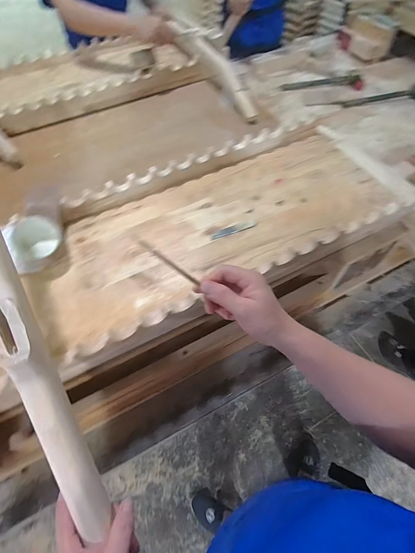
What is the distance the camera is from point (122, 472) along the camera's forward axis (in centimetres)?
115.1

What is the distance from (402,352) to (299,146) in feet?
3.63

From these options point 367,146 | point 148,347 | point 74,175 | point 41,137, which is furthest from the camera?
point 367,146

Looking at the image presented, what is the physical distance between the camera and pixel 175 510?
109.0cm

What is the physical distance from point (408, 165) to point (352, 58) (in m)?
0.72

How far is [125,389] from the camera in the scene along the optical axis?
1.892 feet

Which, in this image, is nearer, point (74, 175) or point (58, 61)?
point (74, 175)

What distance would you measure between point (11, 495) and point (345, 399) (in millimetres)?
626

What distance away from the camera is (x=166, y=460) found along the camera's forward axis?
1.18m

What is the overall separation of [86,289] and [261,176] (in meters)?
0.46

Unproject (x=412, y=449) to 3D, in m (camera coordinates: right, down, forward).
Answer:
(0.217, 0.183, 0.304)

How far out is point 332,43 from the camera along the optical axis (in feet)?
4.33

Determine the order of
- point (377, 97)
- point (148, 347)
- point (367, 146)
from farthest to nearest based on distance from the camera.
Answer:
point (377, 97) > point (367, 146) > point (148, 347)

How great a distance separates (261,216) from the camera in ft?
2.00

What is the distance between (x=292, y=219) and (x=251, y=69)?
0.98 metres

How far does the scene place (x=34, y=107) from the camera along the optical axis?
0.82 meters

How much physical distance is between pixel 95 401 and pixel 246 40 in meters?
1.54

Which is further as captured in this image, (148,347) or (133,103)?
(133,103)

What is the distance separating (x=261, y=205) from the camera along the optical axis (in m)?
0.63

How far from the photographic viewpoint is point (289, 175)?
0.67 m

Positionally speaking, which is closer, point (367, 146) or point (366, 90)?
point (367, 146)

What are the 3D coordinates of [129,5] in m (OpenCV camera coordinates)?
(-0.308, -1.071, 1.135)

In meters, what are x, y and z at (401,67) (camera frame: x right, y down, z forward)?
(0.806, -0.869, 1.196)
